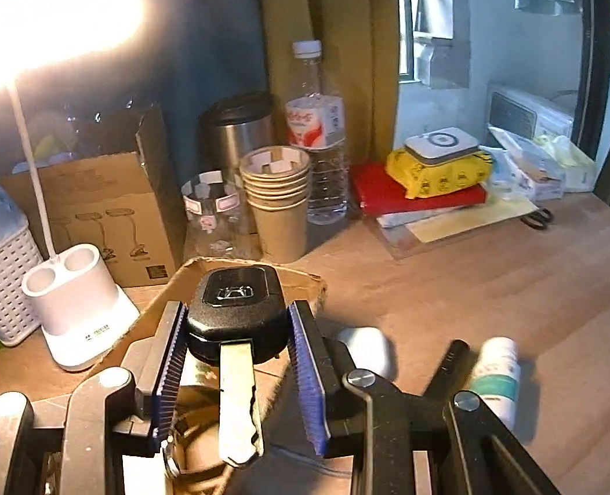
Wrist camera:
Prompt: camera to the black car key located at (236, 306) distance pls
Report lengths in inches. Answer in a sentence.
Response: Relative to the camera, the black car key located at (236, 306) sits at a depth of 4.5 inches.

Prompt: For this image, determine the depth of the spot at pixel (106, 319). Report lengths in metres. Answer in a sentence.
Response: From where the picture was taken, the spot at pixel (106, 319) is about 0.320 metres away.

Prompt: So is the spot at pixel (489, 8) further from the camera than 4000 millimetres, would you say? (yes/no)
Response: No.

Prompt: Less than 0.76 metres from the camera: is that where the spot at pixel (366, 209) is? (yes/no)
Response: Yes.

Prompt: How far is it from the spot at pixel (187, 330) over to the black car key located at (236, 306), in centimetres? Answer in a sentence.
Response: The distance separating the spot at pixel (187, 330) and the black car key located at (236, 306) is roughly 1.8 centimetres.

